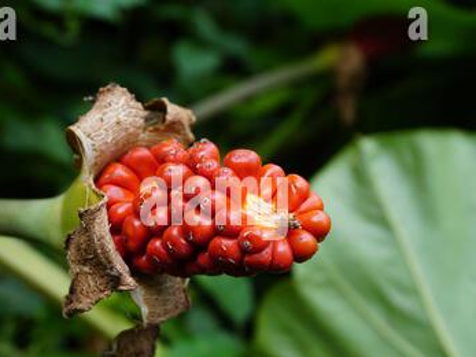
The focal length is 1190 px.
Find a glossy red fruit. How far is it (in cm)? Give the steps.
Pixel: (209, 213)
Endpoints: (107, 199), (329, 227)
Apparent size = sqrt((329 - 107)**2 + (227 - 199)**2) = 224 px
Real size ~ 7.7 cm
Distance from the camera = focal length * real size / apparent size = 1190 * 7.7 / 224 = 40.9 cm
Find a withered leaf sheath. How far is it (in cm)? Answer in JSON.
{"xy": [93, 235], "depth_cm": 42.1}
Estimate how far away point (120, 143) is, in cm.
45.4
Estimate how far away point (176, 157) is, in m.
0.43
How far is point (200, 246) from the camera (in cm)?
40.5
